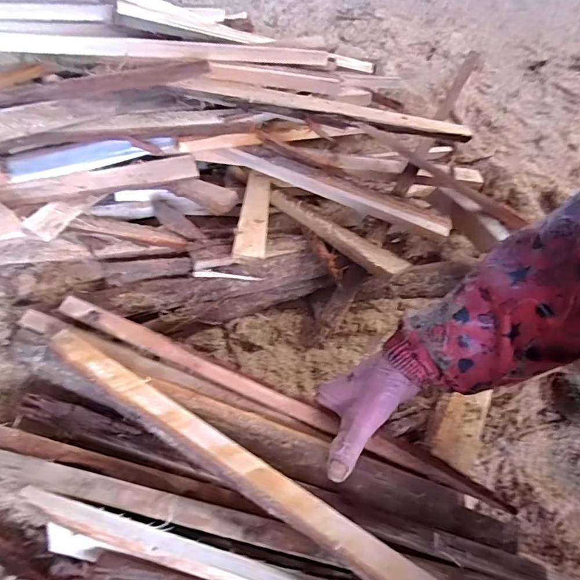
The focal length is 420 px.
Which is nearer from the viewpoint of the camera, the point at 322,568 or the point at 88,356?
the point at 322,568

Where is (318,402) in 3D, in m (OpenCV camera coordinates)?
(0.028, 0.110, 0.413)

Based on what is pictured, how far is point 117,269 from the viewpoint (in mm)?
569

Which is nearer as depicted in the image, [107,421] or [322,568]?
[322,568]

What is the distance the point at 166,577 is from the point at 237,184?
1.677 feet

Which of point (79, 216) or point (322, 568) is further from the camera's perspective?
point (79, 216)

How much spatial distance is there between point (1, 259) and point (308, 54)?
52.8 cm

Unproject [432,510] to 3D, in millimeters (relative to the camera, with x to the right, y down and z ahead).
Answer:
(122, 189, 364)

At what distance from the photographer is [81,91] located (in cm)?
54.0

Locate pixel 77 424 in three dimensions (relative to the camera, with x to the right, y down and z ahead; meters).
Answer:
(-0.218, 0.138, 0.436)

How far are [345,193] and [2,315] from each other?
1.563 ft

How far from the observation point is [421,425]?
451 millimetres

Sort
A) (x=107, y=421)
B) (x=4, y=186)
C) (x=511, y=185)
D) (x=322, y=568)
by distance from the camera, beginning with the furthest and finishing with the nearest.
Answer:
(x=511, y=185) → (x=4, y=186) → (x=107, y=421) → (x=322, y=568)

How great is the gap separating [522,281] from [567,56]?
1075 millimetres

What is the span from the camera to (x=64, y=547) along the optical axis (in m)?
0.37

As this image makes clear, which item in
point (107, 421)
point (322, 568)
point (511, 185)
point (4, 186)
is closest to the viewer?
point (322, 568)

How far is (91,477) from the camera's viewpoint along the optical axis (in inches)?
14.85

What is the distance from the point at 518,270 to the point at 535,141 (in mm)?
668

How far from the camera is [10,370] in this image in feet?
1.59

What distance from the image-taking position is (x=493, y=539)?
354 millimetres

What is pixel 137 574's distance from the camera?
338mm

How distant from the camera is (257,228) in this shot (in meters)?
0.56

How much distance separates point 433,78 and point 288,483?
98.6 cm
